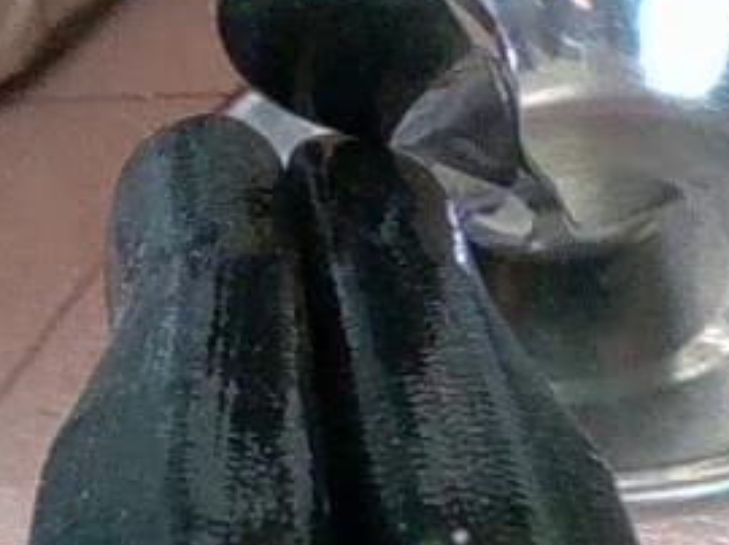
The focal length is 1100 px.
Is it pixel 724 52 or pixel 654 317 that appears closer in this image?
pixel 654 317

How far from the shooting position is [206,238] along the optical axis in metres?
0.076

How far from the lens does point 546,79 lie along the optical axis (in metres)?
0.263

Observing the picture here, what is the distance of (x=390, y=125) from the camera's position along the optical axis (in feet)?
0.318

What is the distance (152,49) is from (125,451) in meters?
0.312

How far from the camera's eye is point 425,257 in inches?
3.06

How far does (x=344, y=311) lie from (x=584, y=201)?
0.176 m

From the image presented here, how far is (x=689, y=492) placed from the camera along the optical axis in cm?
16.7

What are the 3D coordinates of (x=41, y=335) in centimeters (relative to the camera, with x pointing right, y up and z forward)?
(-7.6, -1.5, 25.2)

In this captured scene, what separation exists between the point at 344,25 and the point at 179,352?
36 mm

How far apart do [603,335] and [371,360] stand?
0.152 meters

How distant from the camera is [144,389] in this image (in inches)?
2.53

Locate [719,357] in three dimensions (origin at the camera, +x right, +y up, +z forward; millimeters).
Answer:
(62, -14, 205)

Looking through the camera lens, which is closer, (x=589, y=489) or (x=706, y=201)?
(x=589, y=489)

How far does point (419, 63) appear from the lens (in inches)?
3.71

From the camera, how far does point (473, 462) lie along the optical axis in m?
0.063
